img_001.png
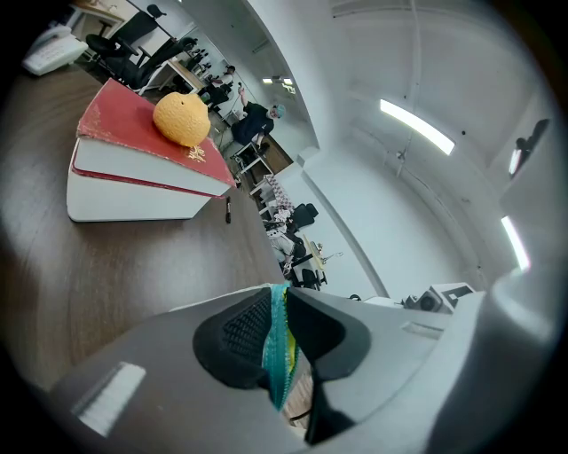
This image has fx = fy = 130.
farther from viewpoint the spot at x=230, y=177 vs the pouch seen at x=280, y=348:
the spot at x=230, y=177
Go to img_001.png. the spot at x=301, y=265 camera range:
237 cm
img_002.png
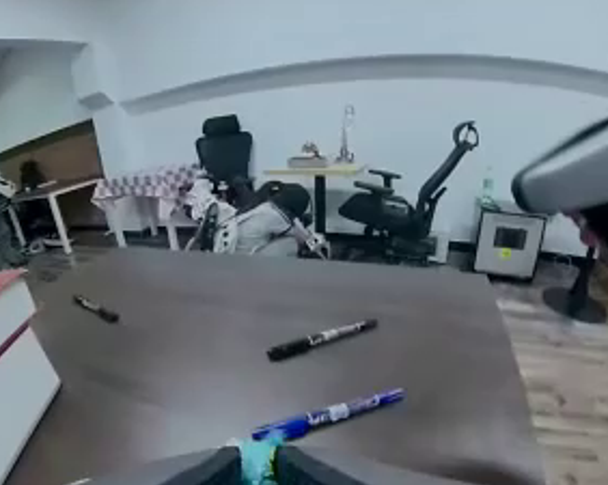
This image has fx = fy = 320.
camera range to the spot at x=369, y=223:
219 cm
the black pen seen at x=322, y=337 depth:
36 cm
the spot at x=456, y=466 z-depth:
21 cm
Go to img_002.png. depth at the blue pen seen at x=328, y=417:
25 cm
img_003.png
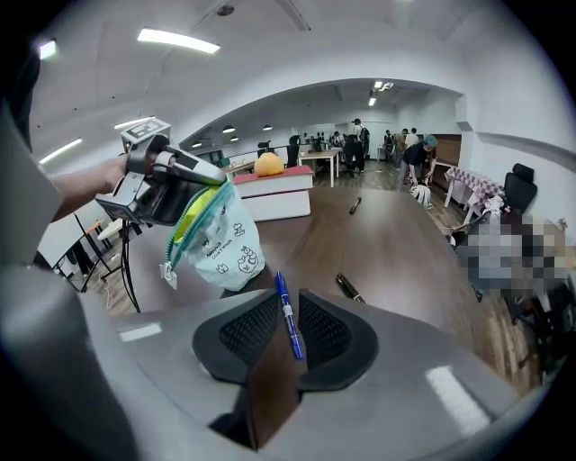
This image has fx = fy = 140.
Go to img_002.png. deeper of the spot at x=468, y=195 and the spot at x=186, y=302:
the spot at x=468, y=195
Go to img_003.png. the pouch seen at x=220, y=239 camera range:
20 cm
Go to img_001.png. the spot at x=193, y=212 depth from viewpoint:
27 cm
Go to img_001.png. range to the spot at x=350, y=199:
252 cm
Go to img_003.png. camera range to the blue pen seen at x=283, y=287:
22 cm
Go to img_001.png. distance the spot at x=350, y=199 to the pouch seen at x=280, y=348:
288 cm
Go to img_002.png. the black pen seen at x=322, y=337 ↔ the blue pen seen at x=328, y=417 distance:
11 cm
